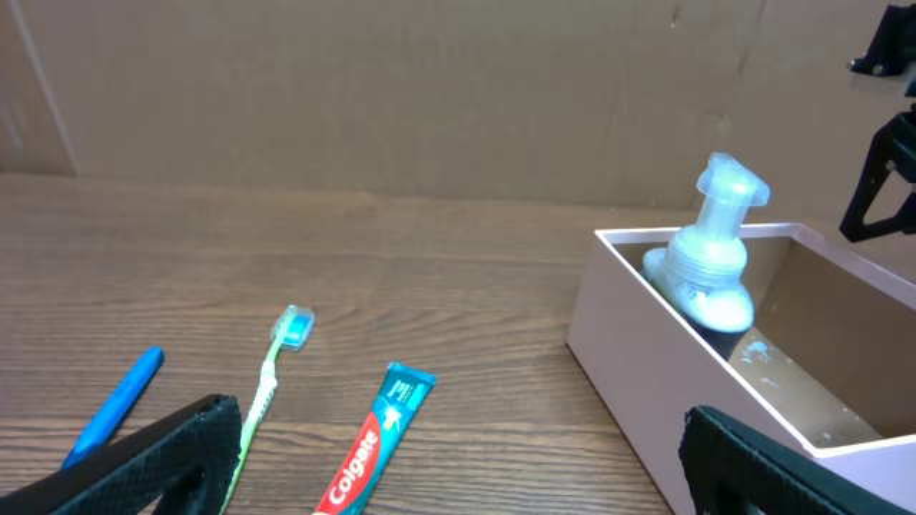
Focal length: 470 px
Between the green toothbrush near (294,324) and the toothpaste tube near (408,384), my fingertips are closest to the toothpaste tube.
